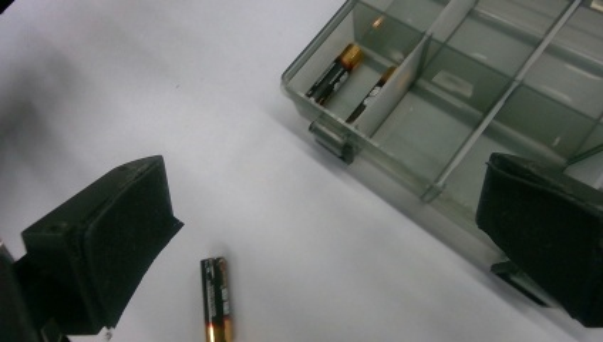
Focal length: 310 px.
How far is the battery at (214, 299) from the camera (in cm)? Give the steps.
Actual size ≈ 1.4 cm
Edges: (204, 300), (229, 298)
Size in pixels = √((229 − 204)² + (300 − 298)²) = 25 px
Depth = focal length × actual size / size in pixels = 310 × 1.4 / 25 = 17.4 cm
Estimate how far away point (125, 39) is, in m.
0.257
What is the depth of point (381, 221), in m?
0.177
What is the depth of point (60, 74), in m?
0.260
